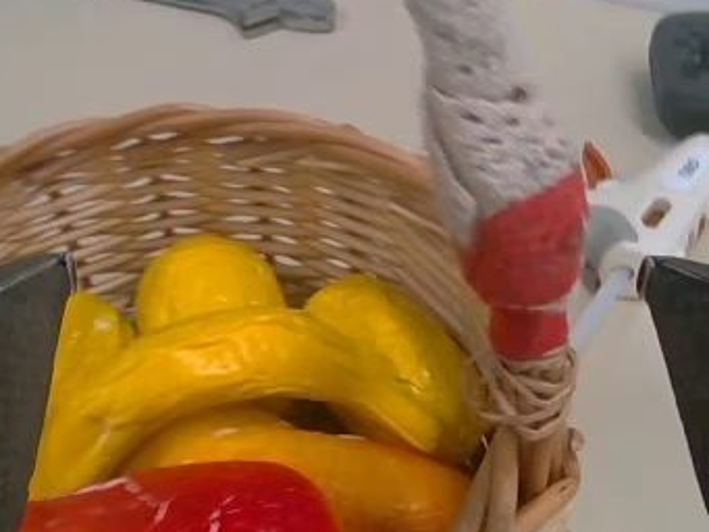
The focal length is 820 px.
Prompt: Say the depth of the spot at pixel (x=443, y=443). I need it in m. Leave out the unit.
Response: 0.224

Prompt: Looking at this photo, what's the depth of the spot at pixel (x=435, y=445) in m? Leave out the unit.
Response: 0.223

Prompt: Work out how far the spot at pixel (x=181, y=456) is from the camera's viewpoint. I need it in m. Leave out the unit.
Response: 0.206

Prompt: Please report the distance between the lens and the spot at pixel (x=206, y=188). I need it in m. Leave out the unit.
Response: 0.279

Prompt: Please compute the straight-line distance between the spot at pixel (x=545, y=312) and the spot at pixel (x=190, y=441). I need it in m. Leave out the unit.
Response: 0.111

Prompt: So how far away from us is the spot at pixel (x=545, y=312) in this picture in m? Leave out the unit.
Response: 0.134

Prompt: What's the depth to the spot at pixel (x=369, y=404) in m? Leave out the unit.
Response: 0.224

